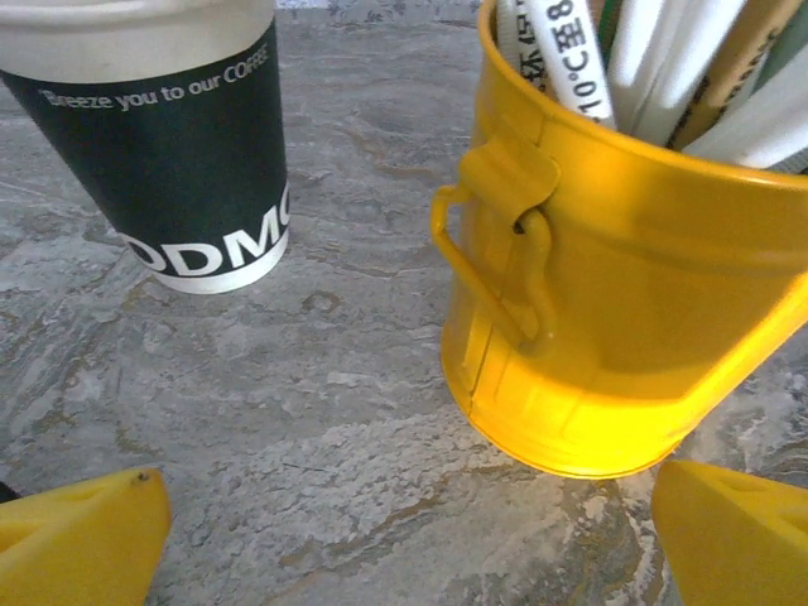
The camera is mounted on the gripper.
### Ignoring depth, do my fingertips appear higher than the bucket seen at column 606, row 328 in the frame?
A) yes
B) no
B) no

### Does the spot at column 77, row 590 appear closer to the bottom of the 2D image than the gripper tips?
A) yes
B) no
A) yes

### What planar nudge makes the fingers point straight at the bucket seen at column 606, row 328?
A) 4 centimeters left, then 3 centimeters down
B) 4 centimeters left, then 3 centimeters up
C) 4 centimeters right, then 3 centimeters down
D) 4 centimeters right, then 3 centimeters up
D) 4 centimeters right, then 3 centimeters up

